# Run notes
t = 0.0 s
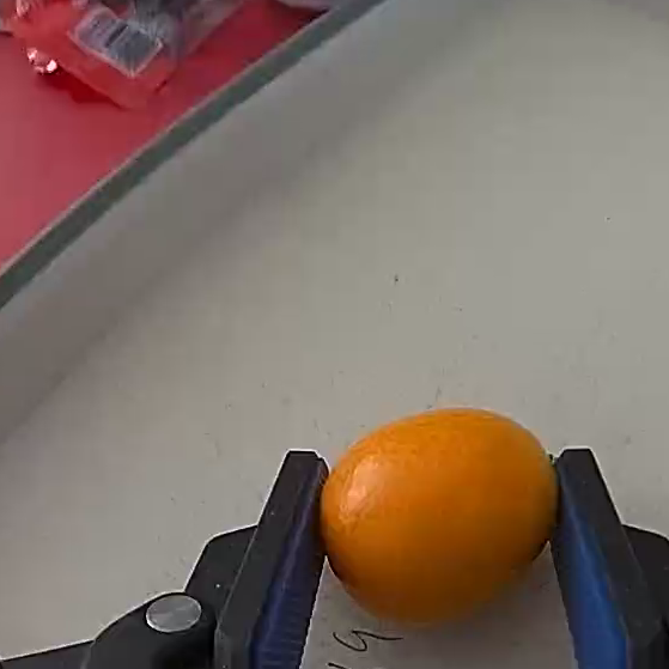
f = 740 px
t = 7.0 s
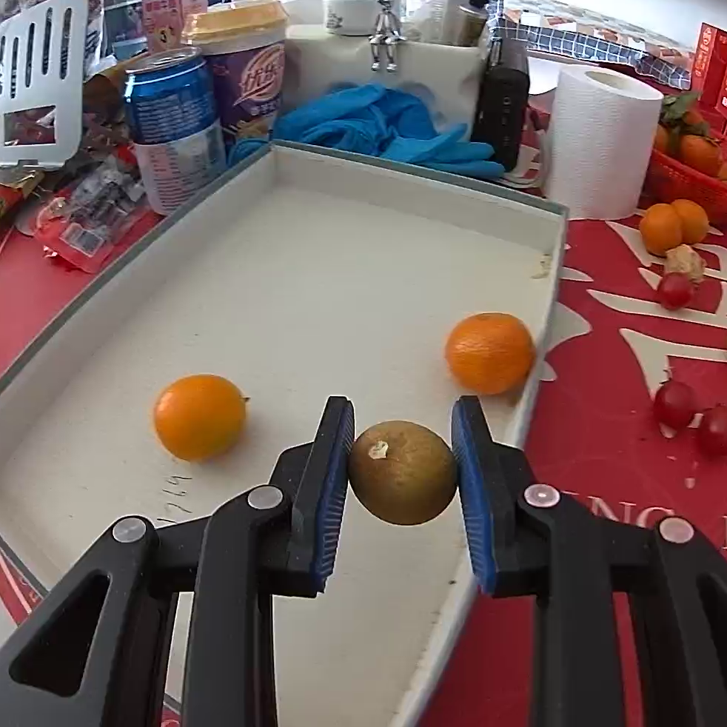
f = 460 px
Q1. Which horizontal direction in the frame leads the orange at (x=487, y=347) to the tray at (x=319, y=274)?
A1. Left.

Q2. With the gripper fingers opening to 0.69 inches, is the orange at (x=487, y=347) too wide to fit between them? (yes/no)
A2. Yes.

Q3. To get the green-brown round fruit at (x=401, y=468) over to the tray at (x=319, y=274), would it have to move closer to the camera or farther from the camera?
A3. Farther.

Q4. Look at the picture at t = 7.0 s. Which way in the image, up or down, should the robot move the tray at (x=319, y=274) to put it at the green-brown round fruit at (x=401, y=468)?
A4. Down.

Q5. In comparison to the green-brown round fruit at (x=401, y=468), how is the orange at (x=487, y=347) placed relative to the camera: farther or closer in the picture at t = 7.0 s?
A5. Farther.

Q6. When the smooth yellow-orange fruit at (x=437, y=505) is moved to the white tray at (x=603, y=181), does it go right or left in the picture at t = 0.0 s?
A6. Right.

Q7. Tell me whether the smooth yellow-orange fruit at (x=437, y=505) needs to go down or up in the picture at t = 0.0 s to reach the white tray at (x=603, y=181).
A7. Up.

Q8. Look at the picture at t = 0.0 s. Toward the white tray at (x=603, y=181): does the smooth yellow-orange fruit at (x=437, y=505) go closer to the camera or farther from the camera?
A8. Farther.

